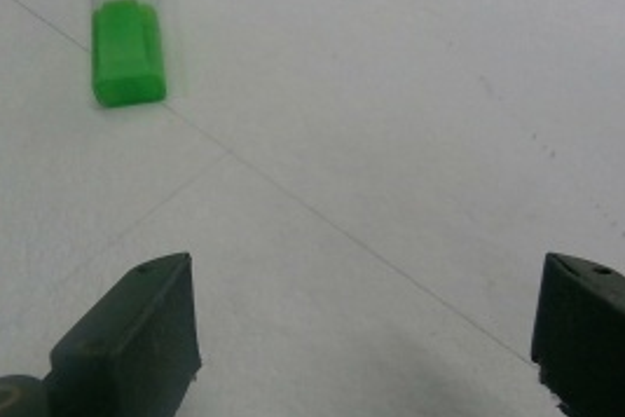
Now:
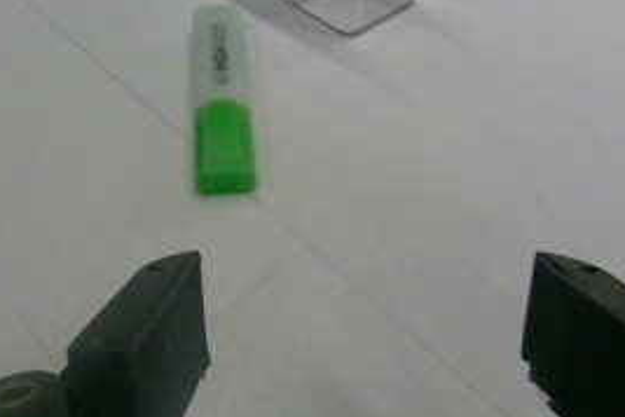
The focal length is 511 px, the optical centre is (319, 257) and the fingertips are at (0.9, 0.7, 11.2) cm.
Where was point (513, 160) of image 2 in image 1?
[458, 46]
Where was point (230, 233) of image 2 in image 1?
[138, 144]
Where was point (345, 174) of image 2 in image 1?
[268, 73]
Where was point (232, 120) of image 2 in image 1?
[131, 16]
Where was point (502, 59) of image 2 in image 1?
out of view
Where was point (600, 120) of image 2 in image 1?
[550, 1]
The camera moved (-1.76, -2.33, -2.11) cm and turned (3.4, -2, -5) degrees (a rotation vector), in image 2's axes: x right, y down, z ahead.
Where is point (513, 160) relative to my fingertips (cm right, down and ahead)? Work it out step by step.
Match in image 1: (458, 46)
Lens distortion: small
With the camera's turn undone = (458, 46) rotated by (-3.4, 2, 5) degrees = (491, 92)
Shift in y = 92 - 160 = -68 px
Pixels from centre = 92 - 257 = -165 px
Depth = (focal length * move down - pixels from centre * move ahead) / shift = (511 * (-2.33) - (-165) * (-2.11)) / (-68) = (-1190.63 - 348.15) / (-68) = -1538.78 / (-68) = 22.6 cm
Right of the camera = (x - centre x) * depth / focal length = (513 - 319) * 22.6 / 511 = 8.6 cm
Down from the camera = (y - centre y) * depth / focal length = (160 - 257) * 22.6 / 511 = -4.3 cm
From the fingertips = (right, down, depth) - fingertips = (8.6, -4.3, 22.6) - (0.9, 0.7, 11.2) = (7.7, -5.0, 11.4) cm
Would closing now pinch that exact spot? no
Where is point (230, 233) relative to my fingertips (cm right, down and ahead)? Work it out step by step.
Match in image 1: (138, 144)
Lens distortion: small
With the camera's turn undone = (138, 144) rotated by (-3.4, 2, 5) degrees = (169, 162)
Shift in y = 162 - 233 = -71 px
Pixels from centre = 162 - 257 = -95 px
Depth = (focal length * move down - pixels from centre * move ahead) / shift = (511 * (-2.33) - (-95) * (-2.11)) / (-71) = (-1190.63 - 200.45) / (-71) = -1391.08 / (-71) = 19.6 cm
Right of the camera = (x - centre x) * depth / focal length = (230 - 319) * 19.6 / 511 = -3.4 cm
Down from the camera = (y - centre y) * depth / focal length = (233 - 257) * 19.6 / 511 = -0.9 cm
From the fingertips = (right, down, depth) - fingertips = (-3.4, -0.9, 19.6) - (0.9, 0.7, 11.2) = (-4.3, -1.6, 8.4) cm
Would closing now pinch that exact spot? no
